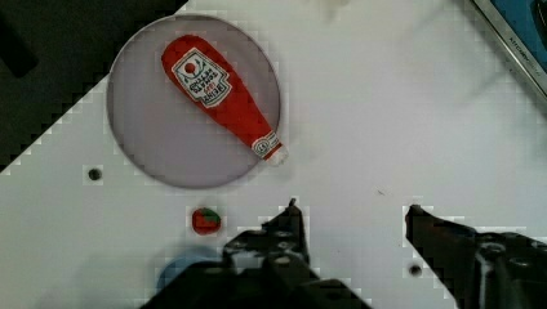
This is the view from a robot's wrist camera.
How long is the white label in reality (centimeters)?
About 7.6 cm, I think.
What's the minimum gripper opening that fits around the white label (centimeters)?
Around 5.1 cm, I'd say.
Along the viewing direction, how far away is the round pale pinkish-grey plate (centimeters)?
Around 58.4 cm.
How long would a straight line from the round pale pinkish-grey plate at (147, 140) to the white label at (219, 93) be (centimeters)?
It's about 14.1 cm.
